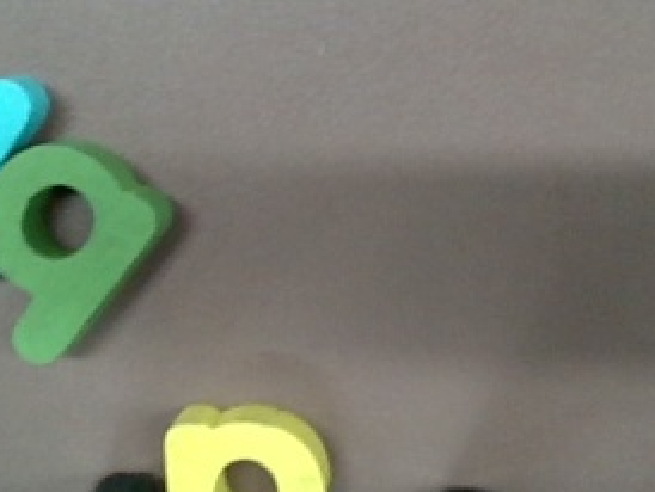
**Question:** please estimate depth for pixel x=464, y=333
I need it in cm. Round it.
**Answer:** about 15 cm

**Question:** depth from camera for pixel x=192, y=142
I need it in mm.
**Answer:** about 143 mm

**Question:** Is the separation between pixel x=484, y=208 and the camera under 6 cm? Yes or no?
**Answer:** no

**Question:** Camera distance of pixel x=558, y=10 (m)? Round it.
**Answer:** about 0.13 m

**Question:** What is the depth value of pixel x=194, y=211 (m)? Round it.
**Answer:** about 0.15 m

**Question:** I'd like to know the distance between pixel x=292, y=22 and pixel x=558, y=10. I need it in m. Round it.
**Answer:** about 0.04 m

